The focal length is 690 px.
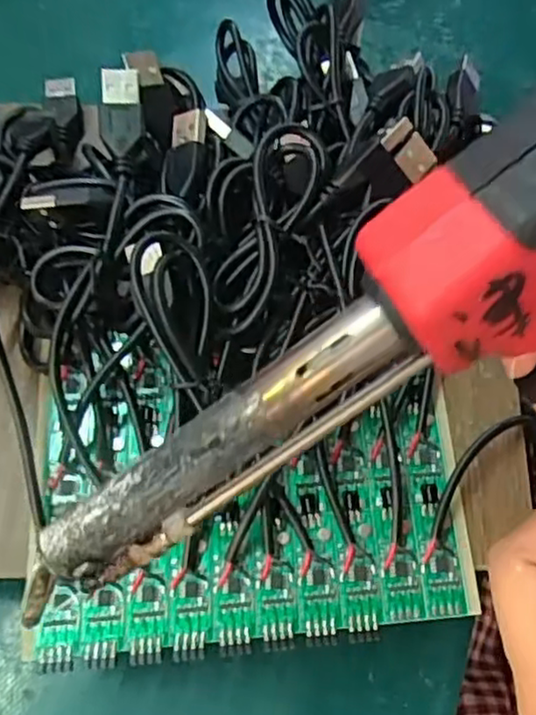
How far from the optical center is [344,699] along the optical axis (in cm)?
22.6

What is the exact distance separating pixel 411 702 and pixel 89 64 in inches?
13.62

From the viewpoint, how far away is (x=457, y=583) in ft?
0.691

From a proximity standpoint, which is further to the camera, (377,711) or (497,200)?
(377,711)

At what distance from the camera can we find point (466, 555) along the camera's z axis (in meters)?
0.215

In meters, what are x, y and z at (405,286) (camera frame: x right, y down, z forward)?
(0.025, -0.012, 0.121)

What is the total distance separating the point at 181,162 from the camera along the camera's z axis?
0.249 metres

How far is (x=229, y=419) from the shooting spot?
0.134 metres

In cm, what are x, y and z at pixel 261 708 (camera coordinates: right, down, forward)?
(-0.2, 12.2, 22.8)

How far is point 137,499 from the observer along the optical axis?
0.453 ft

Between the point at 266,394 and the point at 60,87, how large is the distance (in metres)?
0.235

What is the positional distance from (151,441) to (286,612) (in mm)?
75

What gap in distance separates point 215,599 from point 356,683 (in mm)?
62

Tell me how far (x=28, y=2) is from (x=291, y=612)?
0.346m

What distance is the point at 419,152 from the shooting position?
0.768 feet

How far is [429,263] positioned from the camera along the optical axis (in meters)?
0.119

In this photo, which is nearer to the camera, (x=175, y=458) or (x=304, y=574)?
(x=175, y=458)

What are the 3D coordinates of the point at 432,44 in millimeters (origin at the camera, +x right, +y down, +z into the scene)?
(88, -161, 373)

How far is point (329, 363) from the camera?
0.131 meters

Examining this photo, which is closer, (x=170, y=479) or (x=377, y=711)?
(x=170, y=479)
